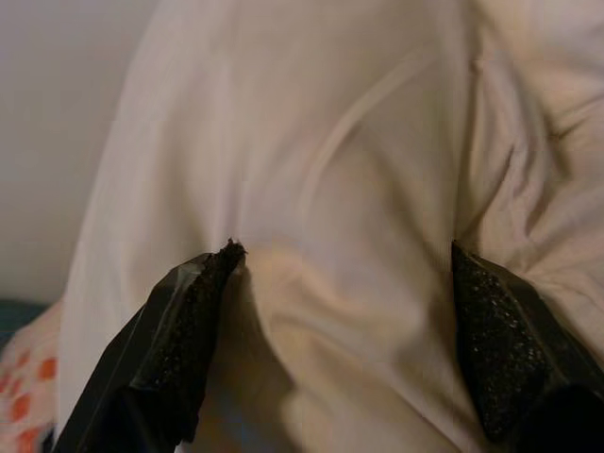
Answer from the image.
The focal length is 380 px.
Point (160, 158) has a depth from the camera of 13 centimetres.
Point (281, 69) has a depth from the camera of 11 centimetres.
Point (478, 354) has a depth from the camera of 8 centimetres.
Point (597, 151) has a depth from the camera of 10 centimetres.
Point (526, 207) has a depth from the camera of 10 centimetres.
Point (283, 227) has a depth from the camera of 10 centimetres.
